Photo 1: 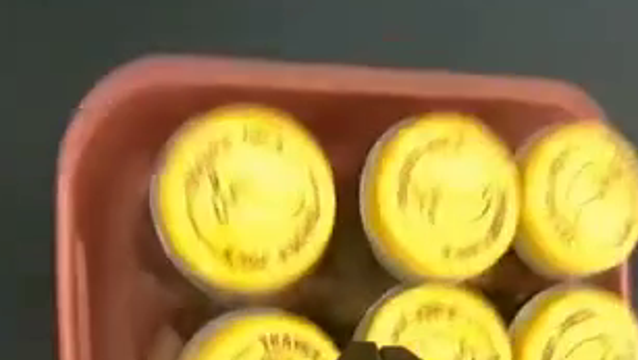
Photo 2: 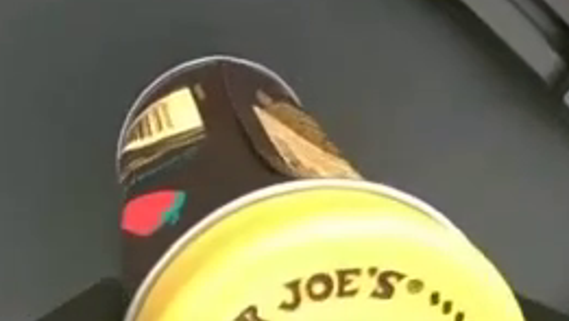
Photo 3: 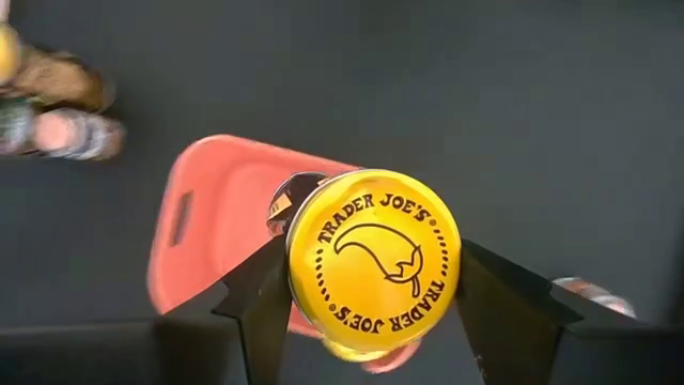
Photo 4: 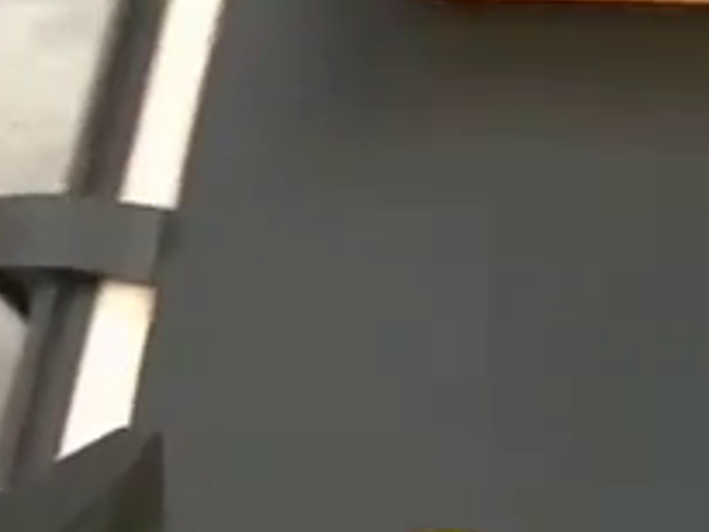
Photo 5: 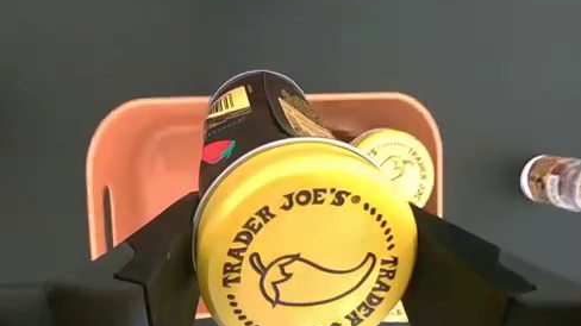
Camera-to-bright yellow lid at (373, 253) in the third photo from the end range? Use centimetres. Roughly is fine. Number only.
9
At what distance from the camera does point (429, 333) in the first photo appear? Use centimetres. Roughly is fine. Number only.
20
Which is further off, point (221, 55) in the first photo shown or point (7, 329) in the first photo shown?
point (221, 55) in the first photo shown
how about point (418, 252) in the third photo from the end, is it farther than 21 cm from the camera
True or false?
false
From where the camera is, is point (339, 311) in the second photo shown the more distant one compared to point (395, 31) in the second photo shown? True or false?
false
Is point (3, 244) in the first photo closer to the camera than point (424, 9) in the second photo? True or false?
false
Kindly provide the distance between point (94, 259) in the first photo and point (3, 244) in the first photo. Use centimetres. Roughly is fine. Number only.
5
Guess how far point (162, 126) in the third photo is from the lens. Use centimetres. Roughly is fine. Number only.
34
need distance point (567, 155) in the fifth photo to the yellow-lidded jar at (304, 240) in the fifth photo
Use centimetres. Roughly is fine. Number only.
37
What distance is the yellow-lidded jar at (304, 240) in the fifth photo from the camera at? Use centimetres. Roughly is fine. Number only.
8
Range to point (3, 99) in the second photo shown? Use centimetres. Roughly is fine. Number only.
16
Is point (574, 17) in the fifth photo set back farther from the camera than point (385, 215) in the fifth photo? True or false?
true
